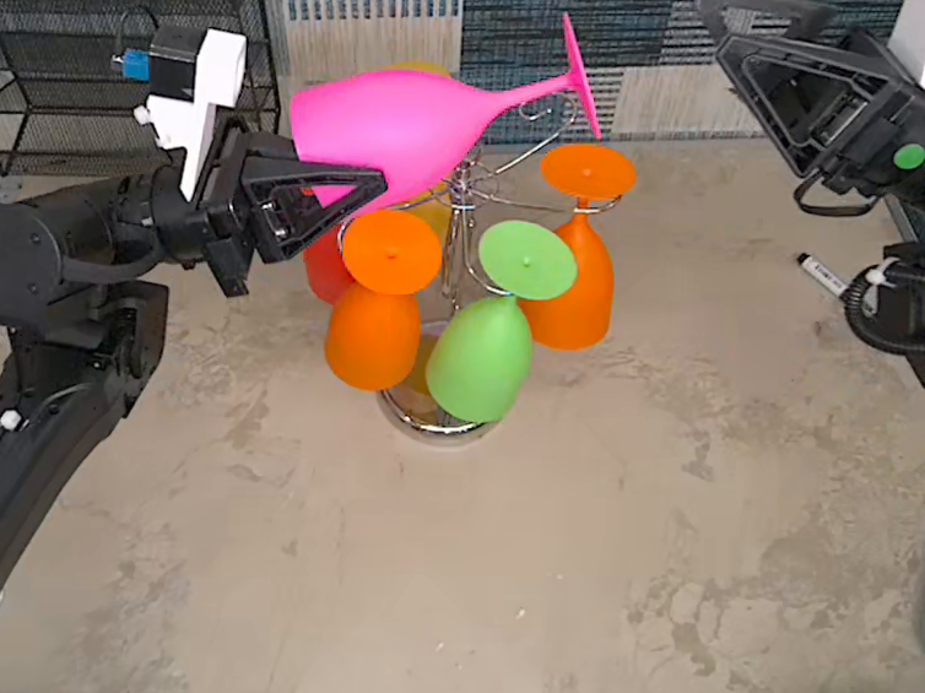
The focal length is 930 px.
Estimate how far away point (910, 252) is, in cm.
52.6
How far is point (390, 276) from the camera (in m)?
0.690
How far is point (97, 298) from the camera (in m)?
0.539
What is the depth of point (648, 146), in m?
1.267
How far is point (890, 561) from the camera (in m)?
0.889
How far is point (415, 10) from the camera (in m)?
1.113
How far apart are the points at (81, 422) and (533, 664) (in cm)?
50.2
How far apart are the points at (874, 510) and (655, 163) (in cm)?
50.5
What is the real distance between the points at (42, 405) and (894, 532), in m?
0.805
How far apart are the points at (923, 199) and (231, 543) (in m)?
0.679
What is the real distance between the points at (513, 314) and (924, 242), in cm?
29.3
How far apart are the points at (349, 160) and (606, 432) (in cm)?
57.7
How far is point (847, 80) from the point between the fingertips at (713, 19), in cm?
7.8
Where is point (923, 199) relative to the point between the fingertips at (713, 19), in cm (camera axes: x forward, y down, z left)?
1.8, 9.6, -12.2
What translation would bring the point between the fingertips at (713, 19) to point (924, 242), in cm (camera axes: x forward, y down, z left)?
4.5, 11.9, -13.8
